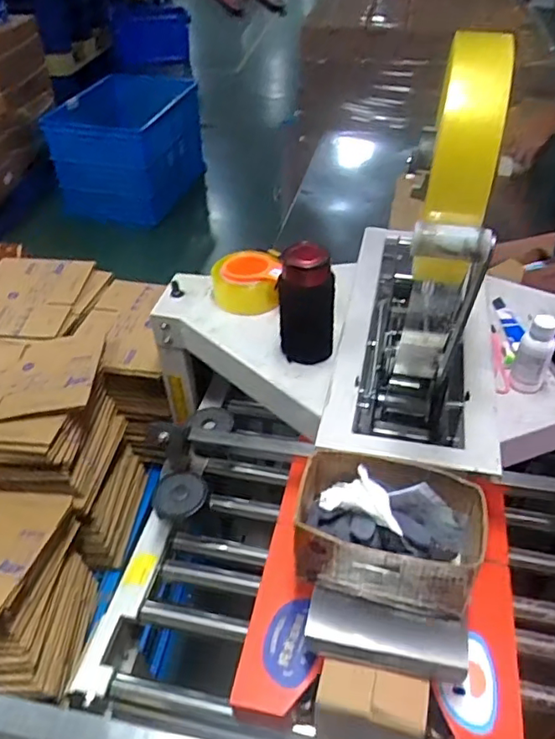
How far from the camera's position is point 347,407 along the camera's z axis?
0.740 metres

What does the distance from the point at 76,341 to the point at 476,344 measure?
73.9cm

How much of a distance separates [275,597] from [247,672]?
0.091 metres

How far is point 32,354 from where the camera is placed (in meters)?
1.096

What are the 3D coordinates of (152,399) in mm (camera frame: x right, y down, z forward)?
(-256, 61, 1171)

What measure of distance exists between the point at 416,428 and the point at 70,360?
25.13 inches

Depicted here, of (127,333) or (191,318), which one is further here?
(127,333)

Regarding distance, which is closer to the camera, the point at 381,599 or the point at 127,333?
the point at 381,599

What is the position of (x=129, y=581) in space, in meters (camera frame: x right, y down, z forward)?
(-0.219, 0.314, 0.848)

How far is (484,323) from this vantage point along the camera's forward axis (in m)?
0.916

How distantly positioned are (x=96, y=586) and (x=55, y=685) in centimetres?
23.1

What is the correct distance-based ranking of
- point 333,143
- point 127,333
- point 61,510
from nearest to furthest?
point 61,510 → point 127,333 → point 333,143

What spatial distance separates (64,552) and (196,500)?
0.322 metres

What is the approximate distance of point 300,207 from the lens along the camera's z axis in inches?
71.56

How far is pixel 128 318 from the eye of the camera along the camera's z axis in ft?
3.942

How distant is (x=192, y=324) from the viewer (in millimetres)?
930

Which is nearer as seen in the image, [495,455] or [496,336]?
[495,455]

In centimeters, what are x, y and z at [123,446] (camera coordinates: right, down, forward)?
(-32.2, 16.1, 120.1)

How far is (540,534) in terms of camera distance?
2.929 ft

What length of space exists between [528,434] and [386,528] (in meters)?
0.273

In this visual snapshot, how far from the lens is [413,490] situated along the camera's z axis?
619mm

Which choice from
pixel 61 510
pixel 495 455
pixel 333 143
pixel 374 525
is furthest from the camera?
pixel 333 143

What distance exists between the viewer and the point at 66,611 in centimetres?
93.9
